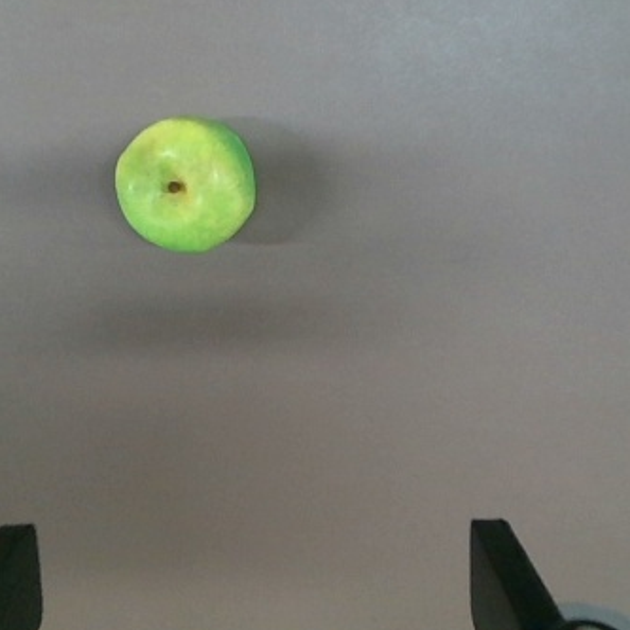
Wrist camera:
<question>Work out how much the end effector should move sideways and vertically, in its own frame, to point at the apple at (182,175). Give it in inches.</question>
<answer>2.1 inches left, 3.2 inches up.</answer>
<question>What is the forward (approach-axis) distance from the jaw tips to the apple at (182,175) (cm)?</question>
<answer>About 25.1 centimetres.</answer>
